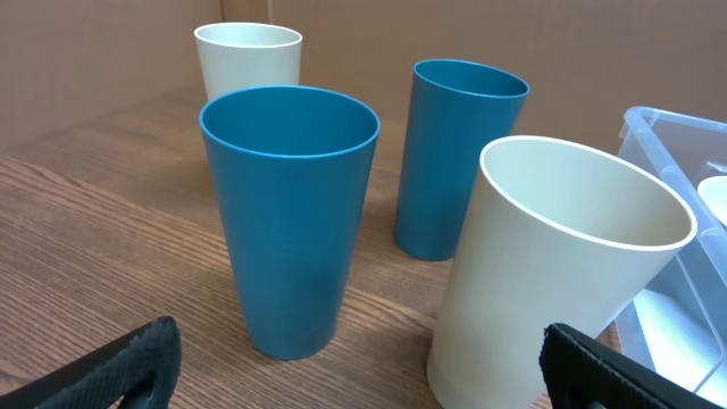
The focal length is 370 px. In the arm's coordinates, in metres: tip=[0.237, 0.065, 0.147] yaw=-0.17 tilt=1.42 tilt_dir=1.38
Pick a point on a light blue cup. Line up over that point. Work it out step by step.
Light blue cup: at (291, 134)
Where the gripper would land: below the image
Error right in the image ≈ -0.045 m
Error up in the image ≈ 0.161 m
Image right, in the arm's axes = (cos(yaw), sin(yaw)) = (cos(-0.17), sin(-0.17)) = (0.986, -0.169)
Image up, in the arm's axes = (-sin(yaw), cos(yaw)) = (0.169, 0.986)
Move = error right · image right + error up · image up = -0.045 · (0.986, -0.169) + 0.161 · (0.169, 0.986) = (-0.017, 0.166) m
Target = tip + move = (0.237, 0.065) + (-0.017, 0.166) = (0.220, 0.231) m
Distance to move = √((-0.017)² + 0.166²) = 0.167 m
Lined up before moving (within 0.02 m)? 0.167 ≥ 0.02, so no
